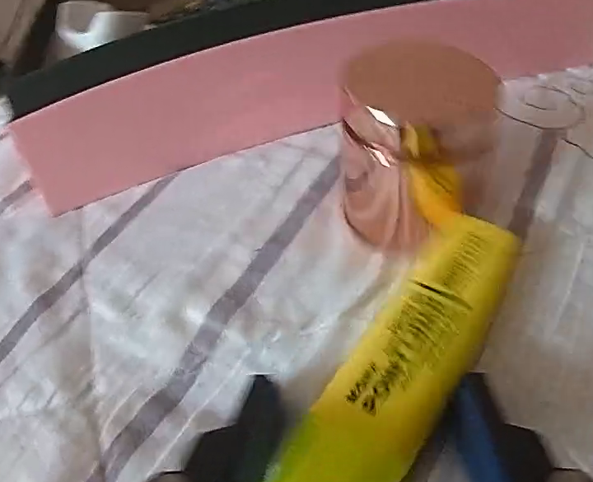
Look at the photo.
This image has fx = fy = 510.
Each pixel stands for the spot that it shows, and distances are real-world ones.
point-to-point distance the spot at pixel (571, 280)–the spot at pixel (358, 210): 0.07 metres.
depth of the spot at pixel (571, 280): 0.13 metres.
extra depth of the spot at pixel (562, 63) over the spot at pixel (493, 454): 0.14 metres.
